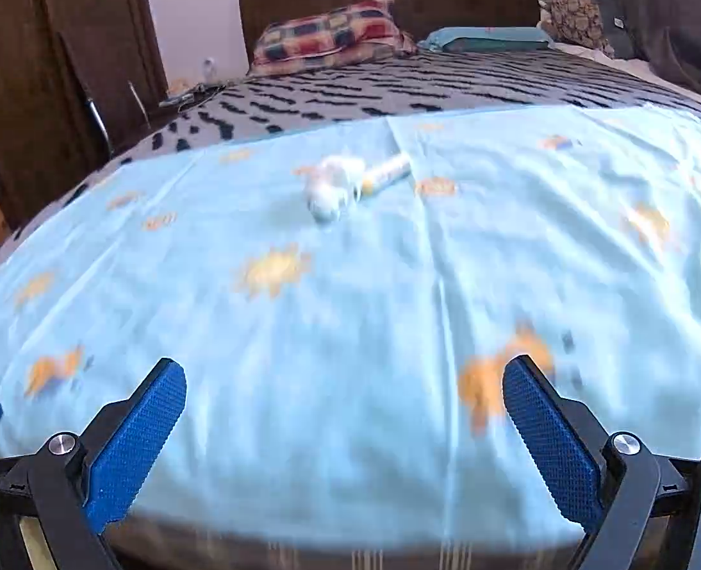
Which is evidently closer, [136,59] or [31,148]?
[31,148]

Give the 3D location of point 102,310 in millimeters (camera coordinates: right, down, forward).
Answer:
(-196, 24, 268)

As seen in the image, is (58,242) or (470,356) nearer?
(470,356)

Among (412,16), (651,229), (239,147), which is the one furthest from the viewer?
(412,16)

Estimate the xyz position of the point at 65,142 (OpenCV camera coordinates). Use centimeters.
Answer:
(-113.6, -54.3, 119.1)

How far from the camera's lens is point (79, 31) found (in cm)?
112.1

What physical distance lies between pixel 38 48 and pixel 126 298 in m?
1.52

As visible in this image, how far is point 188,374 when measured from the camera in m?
0.20

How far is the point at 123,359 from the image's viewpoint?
22.1 cm

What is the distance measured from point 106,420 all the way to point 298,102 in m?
0.96

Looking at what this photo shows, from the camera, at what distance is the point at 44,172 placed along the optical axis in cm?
110.8

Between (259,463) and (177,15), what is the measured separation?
226.5 cm

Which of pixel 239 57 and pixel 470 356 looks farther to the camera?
pixel 239 57

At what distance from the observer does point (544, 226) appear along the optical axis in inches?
9.83

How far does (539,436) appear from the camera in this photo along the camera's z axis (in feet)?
0.28

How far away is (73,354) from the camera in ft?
0.76

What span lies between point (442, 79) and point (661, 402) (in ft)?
2.90

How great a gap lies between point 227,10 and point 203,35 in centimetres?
19.2

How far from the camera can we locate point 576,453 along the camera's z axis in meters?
0.07

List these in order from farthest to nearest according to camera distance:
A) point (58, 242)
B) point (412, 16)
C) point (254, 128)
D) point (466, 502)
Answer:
point (412, 16)
point (254, 128)
point (58, 242)
point (466, 502)

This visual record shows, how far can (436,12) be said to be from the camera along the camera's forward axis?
1.51m

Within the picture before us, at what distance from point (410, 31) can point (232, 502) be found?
1.95m

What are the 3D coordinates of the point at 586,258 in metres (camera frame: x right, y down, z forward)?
(0.145, -0.014, 0.210)
